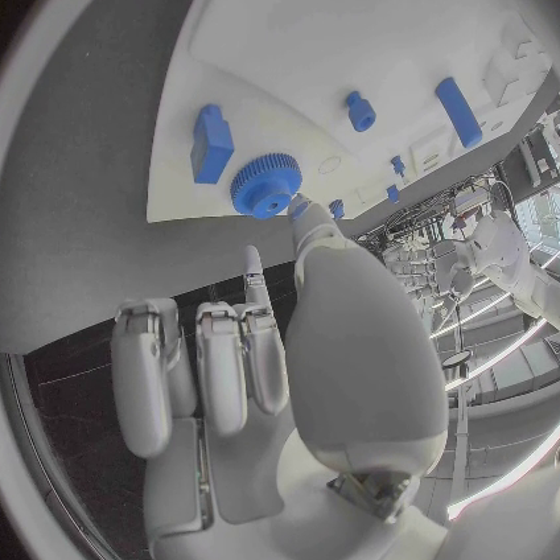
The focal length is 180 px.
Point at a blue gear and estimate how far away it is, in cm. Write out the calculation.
Position in the image: (266, 185)
Edges: (232, 203), (298, 170)
Size in the image = √((298 - 232)² + (203 - 170)²) = 74 px
Real size ≈ 5.5 cm
Distance from the camera = focal length · real size / size in the image = 180 · 5.5 / 74 = 13.4 cm
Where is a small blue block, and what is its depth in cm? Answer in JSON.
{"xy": [213, 145], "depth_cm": 6.0}
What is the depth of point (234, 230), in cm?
21.9
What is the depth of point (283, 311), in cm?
92.2
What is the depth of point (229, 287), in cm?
76.2
